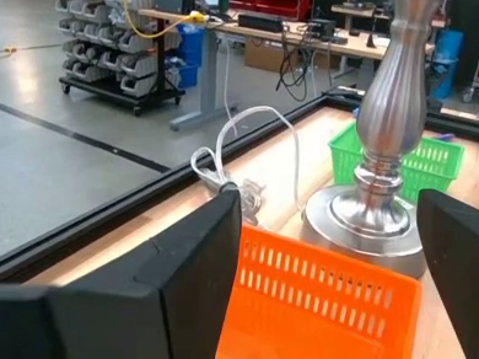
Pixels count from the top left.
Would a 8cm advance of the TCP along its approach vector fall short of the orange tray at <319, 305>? yes
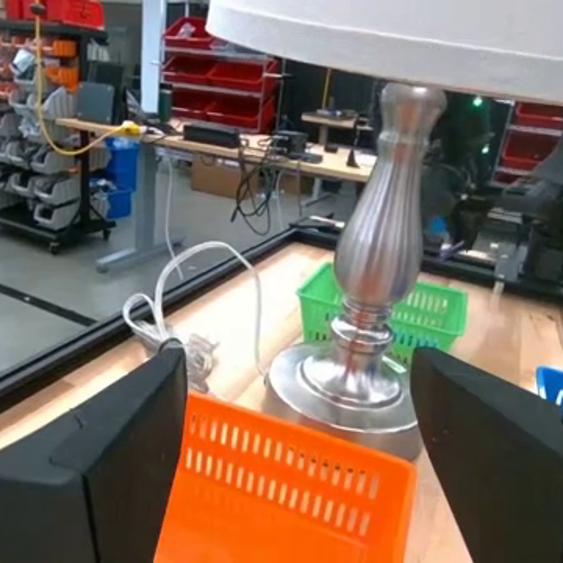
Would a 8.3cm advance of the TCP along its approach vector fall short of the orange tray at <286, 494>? yes
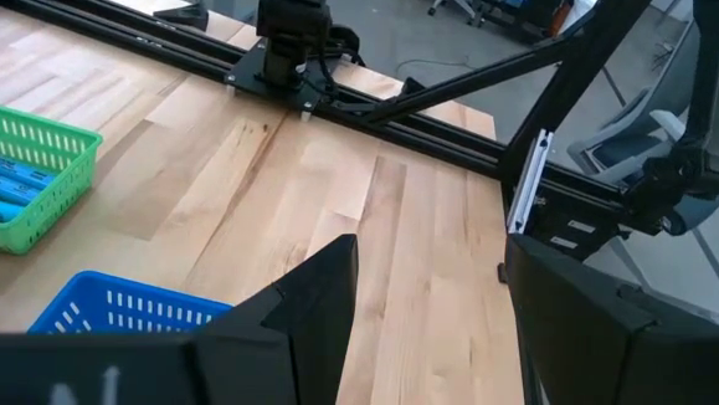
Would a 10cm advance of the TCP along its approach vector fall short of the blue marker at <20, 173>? yes
